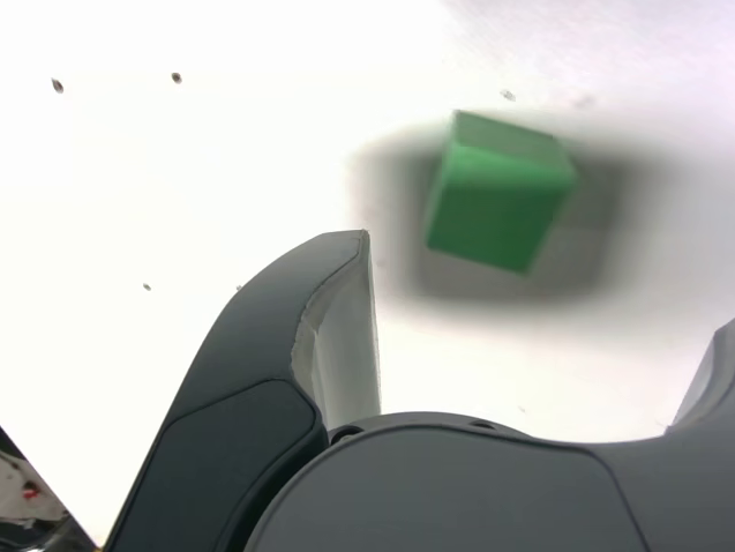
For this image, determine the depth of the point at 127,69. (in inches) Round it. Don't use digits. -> seven inches
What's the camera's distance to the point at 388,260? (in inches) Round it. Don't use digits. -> eight inches
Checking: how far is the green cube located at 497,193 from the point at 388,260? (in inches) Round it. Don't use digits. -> three inches
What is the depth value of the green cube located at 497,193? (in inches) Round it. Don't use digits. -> six inches
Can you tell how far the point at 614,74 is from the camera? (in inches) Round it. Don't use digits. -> six inches
